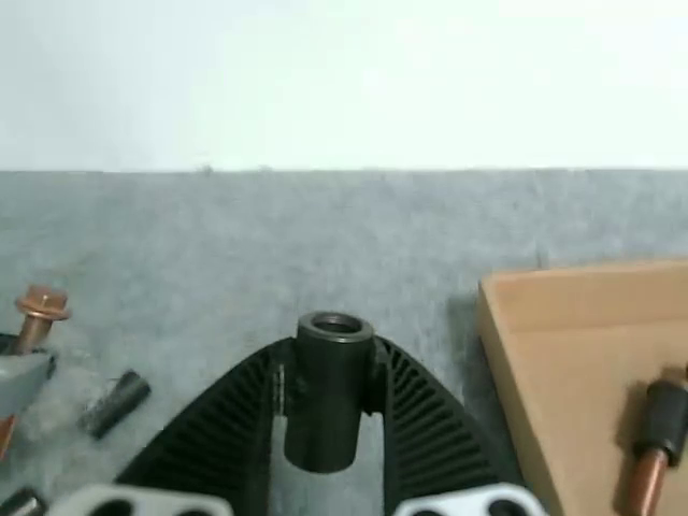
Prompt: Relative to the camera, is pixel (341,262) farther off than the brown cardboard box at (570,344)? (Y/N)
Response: Y

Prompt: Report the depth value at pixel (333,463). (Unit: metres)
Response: 0.125

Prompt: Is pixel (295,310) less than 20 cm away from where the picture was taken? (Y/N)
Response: N

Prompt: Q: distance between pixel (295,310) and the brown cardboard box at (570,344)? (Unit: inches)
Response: 6.2

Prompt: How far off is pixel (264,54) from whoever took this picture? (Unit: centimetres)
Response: 42.0

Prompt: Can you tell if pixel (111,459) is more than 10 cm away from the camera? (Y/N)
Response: Y

